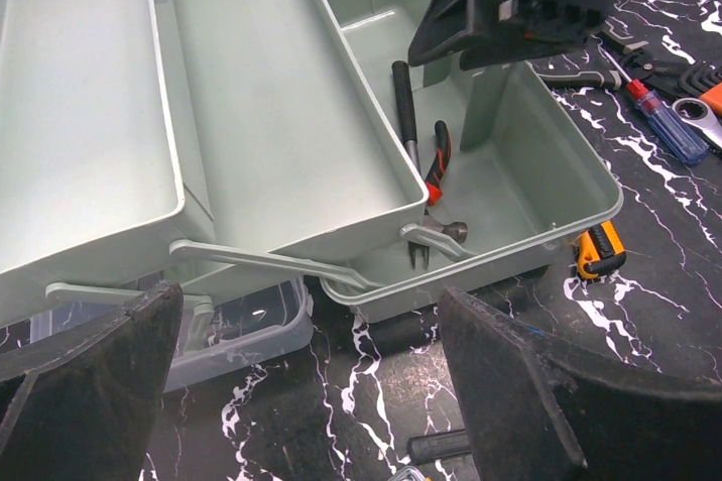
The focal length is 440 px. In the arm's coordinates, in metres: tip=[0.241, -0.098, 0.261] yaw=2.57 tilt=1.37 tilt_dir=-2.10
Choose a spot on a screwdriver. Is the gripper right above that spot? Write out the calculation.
Screwdriver: at (674, 132)
Going straight down, the gripper lands at: (369, 400)
Error right in the picture: about 0.302 m
Error up in the picture: about 0.227 m
Picture right, in the arm's axes = (cos(yaw), sin(yaw)) = (cos(2.57), sin(2.57)) = (-0.841, 0.541)
Picture up, in the arm's axes = (-sin(yaw), cos(yaw)) = (-0.541, -0.841)
Move = error right * picture right + error up * picture up = 0.302 * (-0.841, 0.541) + 0.227 * (-0.541, -0.841) = (-0.377, -0.028) m
Goal = tip + move = (0.241, -0.098) + (-0.377, -0.028) = (-0.136, -0.126) m
Length of the move = sqrt((-0.377)^2 + (-0.028)^2) = 0.378 m
Lined up (within 0.02 m)? 0.378 >= 0.02, so no
